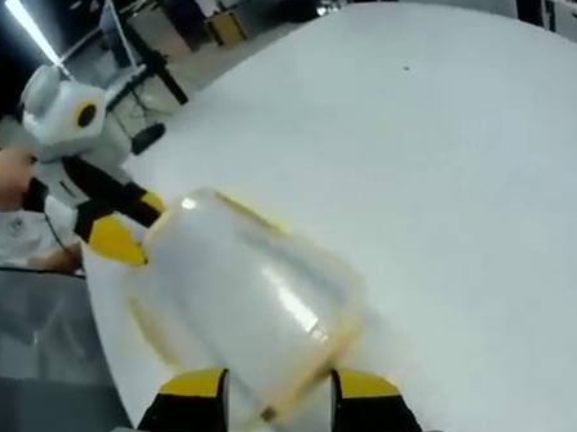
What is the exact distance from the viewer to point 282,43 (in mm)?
701

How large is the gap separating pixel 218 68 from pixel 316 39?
3513 mm

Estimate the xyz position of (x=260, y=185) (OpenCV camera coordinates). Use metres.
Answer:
(-0.033, -0.036, 0.316)

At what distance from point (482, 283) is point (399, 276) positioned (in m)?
0.07

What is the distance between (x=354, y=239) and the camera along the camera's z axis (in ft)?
0.75

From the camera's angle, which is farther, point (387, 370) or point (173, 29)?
point (173, 29)

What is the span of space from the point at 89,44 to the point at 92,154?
601.2 centimetres

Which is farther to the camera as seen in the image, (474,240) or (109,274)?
(109,274)

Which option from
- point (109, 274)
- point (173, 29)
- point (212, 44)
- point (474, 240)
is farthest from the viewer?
point (212, 44)

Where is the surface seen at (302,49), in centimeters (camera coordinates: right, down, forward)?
(3.9, -41.3, 58.6)

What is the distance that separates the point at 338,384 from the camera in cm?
9.1

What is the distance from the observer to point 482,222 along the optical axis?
18.9cm

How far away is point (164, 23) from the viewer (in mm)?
3950

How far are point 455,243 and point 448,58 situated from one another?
37.5 cm

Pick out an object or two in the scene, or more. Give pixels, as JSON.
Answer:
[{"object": "yellow latch", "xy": [305, 375]}]

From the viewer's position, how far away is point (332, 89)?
1.311ft

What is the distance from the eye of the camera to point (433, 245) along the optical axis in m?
0.20

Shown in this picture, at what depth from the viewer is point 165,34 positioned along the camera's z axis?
4.09 m
